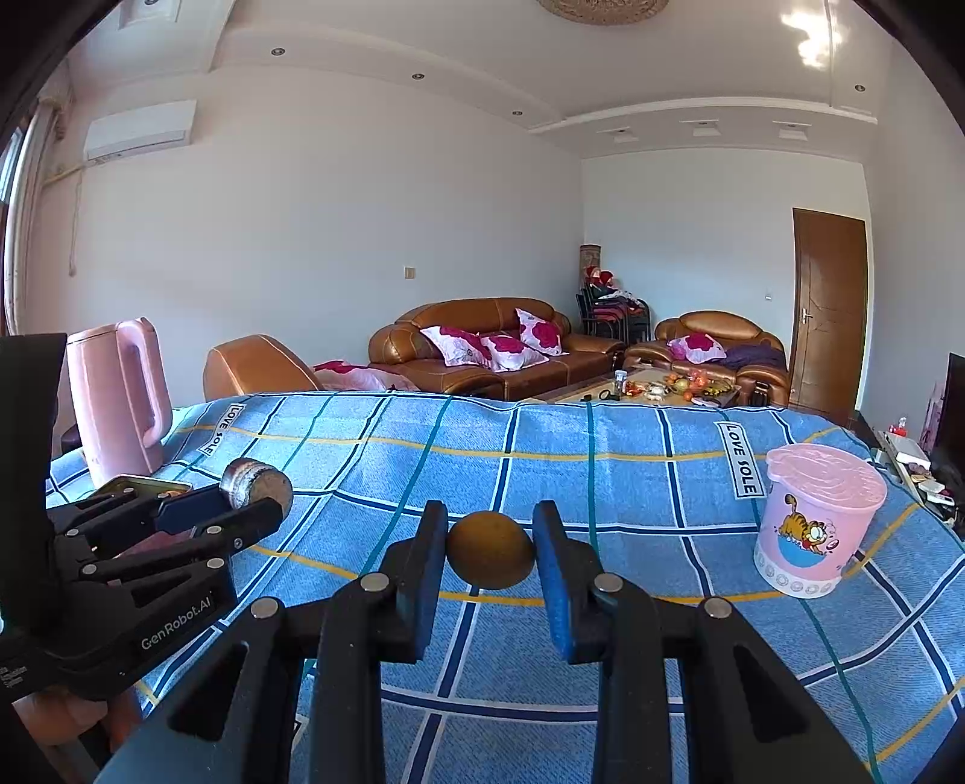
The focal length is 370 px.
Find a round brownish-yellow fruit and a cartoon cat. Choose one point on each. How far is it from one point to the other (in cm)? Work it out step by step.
Round brownish-yellow fruit: at (490, 557), depth ≈ 10.8 cm
Cartoon cat: at (794, 524), depth ≈ 16.7 cm
Difference in the image plane ≈ 19.6 cm
Depth difference = 16.7 − 10.8 = 5.9 cm
Distance = √(difference in the image plane² + depth difference²) = √(19.6² + 5.9²) = 20.5 cm
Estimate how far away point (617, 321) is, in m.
3.552
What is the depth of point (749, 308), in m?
2.995
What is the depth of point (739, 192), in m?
2.696
